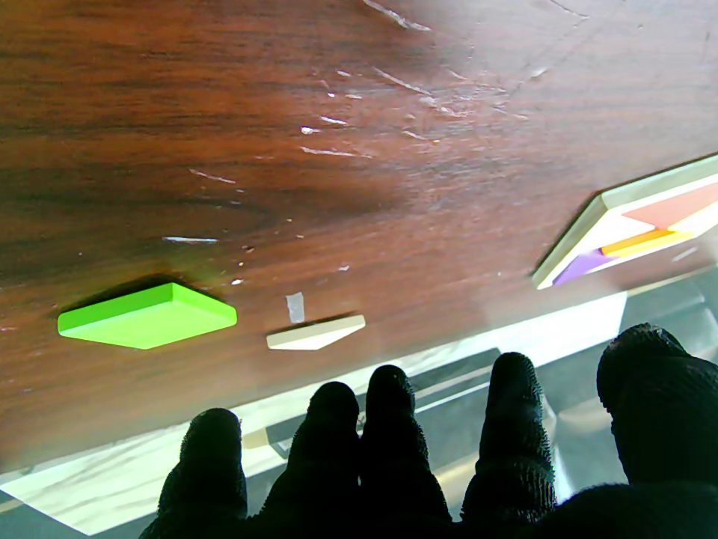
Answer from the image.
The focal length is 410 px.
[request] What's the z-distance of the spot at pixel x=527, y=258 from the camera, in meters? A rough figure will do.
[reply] 0.30m
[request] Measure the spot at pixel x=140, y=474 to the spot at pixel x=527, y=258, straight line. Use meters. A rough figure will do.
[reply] 0.54m
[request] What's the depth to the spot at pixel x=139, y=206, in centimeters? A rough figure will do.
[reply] 13cm
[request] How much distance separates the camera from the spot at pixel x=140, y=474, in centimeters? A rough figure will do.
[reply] 54cm
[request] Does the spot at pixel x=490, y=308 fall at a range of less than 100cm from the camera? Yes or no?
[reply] yes
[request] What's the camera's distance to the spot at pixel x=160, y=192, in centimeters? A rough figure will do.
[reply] 12cm
